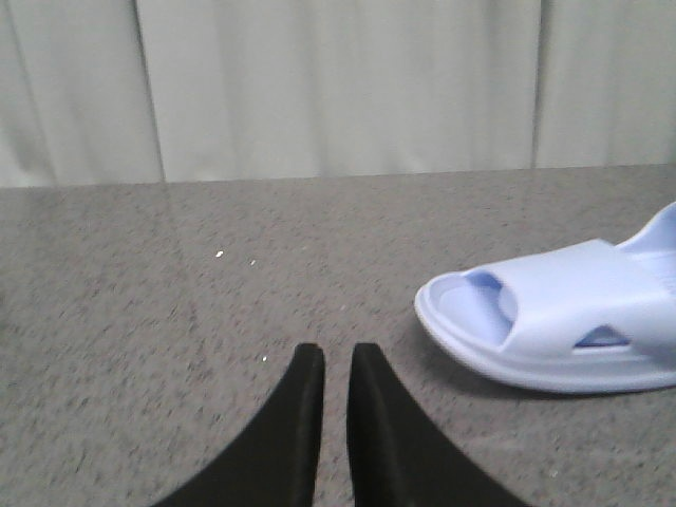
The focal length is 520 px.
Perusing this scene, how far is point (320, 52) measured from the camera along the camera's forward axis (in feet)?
1.871

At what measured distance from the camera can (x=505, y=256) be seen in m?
0.430

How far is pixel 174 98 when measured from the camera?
57.1 centimetres

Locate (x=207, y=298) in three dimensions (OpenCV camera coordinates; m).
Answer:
(-0.096, 0.048, 0.380)

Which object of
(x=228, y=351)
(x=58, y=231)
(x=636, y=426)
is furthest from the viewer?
(x=58, y=231)

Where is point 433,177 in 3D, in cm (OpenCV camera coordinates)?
(11.1, -6.4, 60.9)

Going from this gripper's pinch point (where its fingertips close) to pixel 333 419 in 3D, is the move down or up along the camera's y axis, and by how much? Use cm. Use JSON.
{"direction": "down", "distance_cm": 6.3}

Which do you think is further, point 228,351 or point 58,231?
point 58,231

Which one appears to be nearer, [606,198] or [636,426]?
[636,426]

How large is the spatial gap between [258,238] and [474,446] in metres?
0.277

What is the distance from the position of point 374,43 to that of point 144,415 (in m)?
0.445

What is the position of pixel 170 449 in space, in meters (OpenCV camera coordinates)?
(-0.082, 0.105, 0.255)

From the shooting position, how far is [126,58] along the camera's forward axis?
1.817ft

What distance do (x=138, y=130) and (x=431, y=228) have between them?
34.4cm

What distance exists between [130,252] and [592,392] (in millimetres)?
362

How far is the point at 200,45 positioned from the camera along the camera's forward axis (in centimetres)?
55.0

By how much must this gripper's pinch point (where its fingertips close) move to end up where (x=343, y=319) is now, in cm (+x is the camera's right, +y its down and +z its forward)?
(0.4, 2.6, 23.5)

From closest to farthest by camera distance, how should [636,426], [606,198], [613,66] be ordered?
1. [636,426]
2. [606,198]
3. [613,66]

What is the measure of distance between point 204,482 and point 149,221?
478 millimetres

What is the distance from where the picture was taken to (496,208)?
0.524 metres

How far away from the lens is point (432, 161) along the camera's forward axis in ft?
2.065

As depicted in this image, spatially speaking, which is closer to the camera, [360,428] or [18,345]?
[360,428]

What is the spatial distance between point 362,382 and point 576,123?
0.612 m

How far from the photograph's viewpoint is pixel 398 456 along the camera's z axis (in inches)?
2.84

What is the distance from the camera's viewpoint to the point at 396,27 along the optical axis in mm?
564

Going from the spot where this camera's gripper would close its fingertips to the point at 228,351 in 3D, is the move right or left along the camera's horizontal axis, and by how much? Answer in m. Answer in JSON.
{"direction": "left", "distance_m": 0.068}

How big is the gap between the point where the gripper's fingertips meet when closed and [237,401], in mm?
186
